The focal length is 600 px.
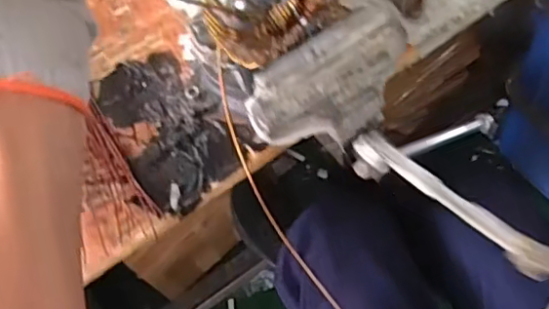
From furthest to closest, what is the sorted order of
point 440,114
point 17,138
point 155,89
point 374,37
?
1. point 440,114
2. point 155,89
3. point 374,37
4. point 17,138

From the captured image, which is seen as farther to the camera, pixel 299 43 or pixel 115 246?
pixel 115 246

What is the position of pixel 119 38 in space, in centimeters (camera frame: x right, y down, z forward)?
(-13.2, -10.1, 54.6)

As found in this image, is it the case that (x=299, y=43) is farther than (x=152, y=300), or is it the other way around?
(x=152, y=300)

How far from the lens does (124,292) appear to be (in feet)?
4.026

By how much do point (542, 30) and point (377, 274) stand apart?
53.5cm

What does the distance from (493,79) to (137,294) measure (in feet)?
2.699

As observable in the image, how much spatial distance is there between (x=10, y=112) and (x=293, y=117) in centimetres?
15.0

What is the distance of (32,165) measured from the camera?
25.6 centimetres

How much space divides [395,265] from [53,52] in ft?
1.220

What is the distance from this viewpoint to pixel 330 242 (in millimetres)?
553

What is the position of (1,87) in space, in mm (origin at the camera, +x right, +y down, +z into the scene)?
(-103, -26, 247)

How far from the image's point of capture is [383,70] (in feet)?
1.178

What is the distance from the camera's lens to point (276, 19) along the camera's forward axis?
35.4cm

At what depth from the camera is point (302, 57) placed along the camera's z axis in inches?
13.95

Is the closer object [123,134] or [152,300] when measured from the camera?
[123,134]

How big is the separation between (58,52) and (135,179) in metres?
0.222

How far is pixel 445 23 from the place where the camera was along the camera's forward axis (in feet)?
1.639

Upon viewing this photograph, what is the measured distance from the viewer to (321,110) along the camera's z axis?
1.159 ft

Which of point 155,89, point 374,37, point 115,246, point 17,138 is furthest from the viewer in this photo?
point 155,89

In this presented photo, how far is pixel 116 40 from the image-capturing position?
21.51 inches

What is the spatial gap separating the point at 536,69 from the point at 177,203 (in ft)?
2.316

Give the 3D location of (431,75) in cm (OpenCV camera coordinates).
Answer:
(28.5, -14.3, 106.0)
